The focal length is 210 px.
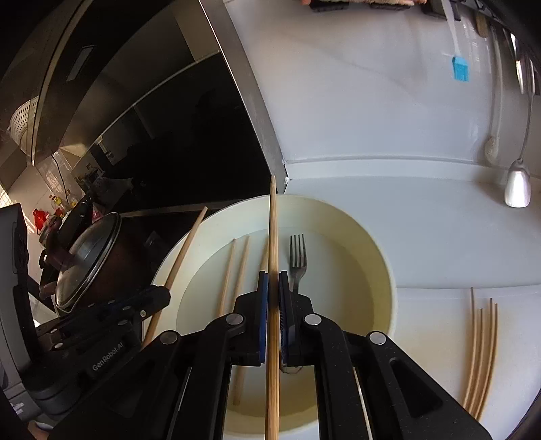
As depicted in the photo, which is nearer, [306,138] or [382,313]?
[382,313]

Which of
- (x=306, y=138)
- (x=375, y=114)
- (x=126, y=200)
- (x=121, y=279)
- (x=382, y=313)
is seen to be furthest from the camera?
(x=126, y=200)

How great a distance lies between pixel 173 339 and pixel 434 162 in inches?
17.84

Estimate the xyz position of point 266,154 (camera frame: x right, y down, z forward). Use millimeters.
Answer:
(-9, -131, 340)

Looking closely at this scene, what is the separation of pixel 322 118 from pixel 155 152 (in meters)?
0.354

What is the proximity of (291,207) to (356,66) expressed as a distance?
25.9 centimetres

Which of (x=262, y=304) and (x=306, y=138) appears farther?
(x=306, y=138)

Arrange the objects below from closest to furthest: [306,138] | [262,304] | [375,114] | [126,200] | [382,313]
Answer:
[262,304], [382,313], [375,114], [306,138], [126,200]

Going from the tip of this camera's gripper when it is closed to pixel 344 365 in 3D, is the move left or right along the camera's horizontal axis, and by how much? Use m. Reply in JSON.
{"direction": "right", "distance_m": 0.021}

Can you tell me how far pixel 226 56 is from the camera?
8.25 inches

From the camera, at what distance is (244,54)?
10.03 inches

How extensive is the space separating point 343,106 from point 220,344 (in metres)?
0.372

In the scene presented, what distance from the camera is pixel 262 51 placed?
0.825 ft

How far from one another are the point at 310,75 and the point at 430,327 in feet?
1.302

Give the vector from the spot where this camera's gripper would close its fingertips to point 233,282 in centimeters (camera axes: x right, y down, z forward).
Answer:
(-5.4, 3.4, 14.7)

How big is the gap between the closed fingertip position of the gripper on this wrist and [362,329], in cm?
12.8

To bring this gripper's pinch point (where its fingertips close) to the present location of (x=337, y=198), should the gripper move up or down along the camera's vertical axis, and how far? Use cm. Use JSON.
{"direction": "up", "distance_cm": 9.5}

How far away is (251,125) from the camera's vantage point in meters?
0.291

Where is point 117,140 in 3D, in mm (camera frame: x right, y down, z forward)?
(-392, -228, 382)

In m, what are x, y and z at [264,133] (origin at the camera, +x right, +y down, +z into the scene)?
(-0.013, -0.167, 0.330)

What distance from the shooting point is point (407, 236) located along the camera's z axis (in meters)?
0.259

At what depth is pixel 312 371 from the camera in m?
0.172

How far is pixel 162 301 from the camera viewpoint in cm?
14.8

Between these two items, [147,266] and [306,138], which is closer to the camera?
[147,266]

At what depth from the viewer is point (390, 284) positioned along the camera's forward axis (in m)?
0.155

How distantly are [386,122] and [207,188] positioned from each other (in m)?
0.381

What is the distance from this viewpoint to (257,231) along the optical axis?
32.2 centimetres
